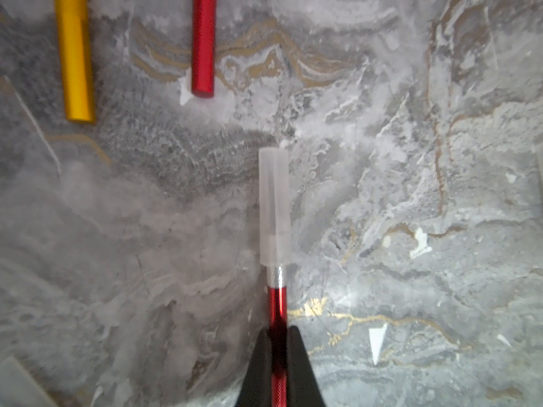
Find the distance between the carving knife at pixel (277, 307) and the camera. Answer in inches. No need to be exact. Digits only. 4
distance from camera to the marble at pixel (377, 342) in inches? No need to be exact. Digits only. 4
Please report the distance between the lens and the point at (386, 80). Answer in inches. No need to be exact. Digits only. 4
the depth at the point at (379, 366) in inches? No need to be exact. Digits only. 4
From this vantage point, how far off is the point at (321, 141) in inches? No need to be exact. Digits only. 4
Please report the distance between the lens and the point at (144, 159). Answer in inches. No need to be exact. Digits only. 3
